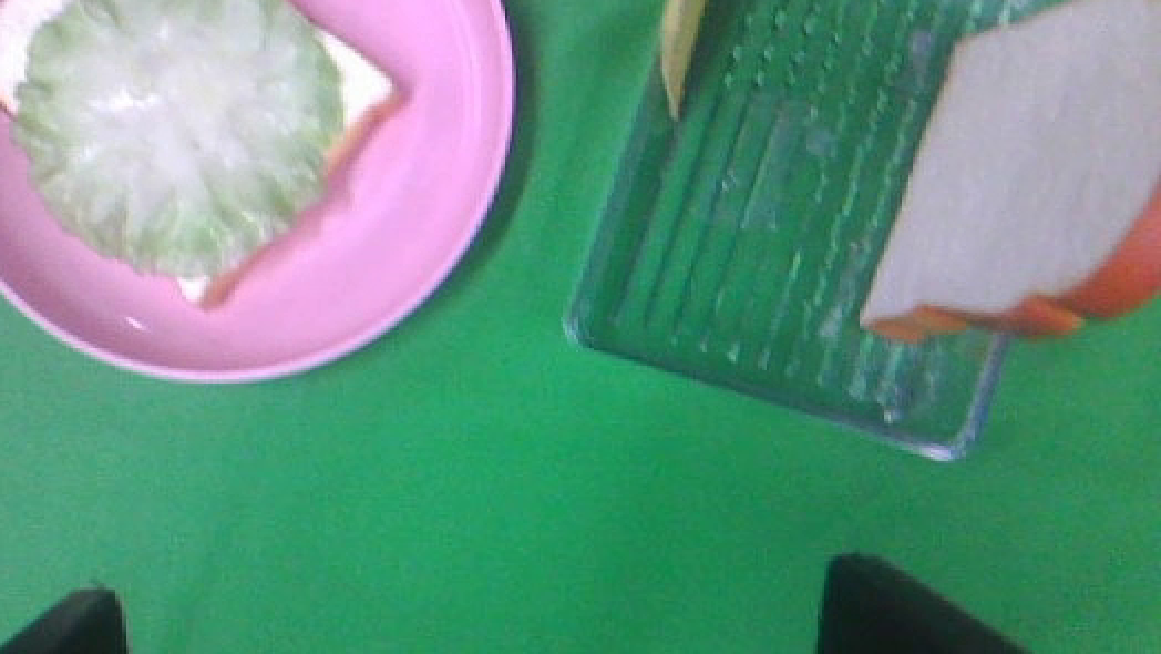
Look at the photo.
Moving sideways at a steady speed, the lettuce would exit the picture quickest by heading which way, right or left?
A. left B. right
A. left
Of the left or right border of the picture, which does the lettuce sit away from?
A. left B. right
B. right
